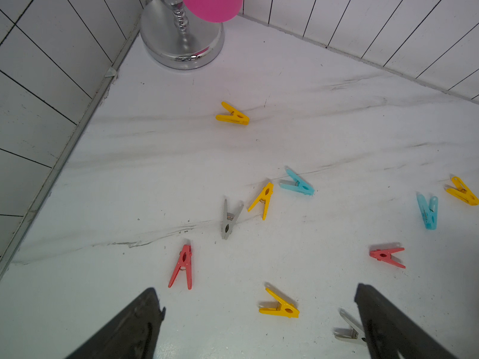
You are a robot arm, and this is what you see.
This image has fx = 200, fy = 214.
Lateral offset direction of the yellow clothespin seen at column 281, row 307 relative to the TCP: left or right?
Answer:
right
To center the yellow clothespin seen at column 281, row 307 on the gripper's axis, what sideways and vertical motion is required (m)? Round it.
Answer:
0.04 m right, 0.19 m down
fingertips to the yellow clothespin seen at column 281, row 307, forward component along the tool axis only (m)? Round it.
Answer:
0.12 m
